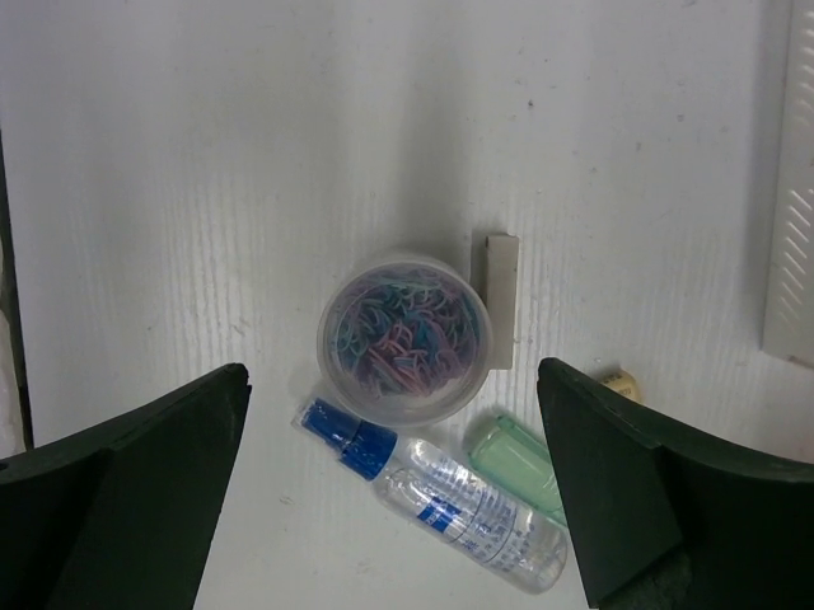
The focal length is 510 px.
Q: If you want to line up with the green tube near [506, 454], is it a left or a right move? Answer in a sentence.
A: The lateral correction needed for the green tube near [506, 454] is to the right.
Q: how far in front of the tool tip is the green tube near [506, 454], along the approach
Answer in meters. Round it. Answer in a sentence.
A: Ignoring sideways offset, the green tube near [506, 454] is ahead of the fingertips along the gripper's pointing direction by 0.01 m.
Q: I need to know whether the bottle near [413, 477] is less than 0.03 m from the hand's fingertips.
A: nope
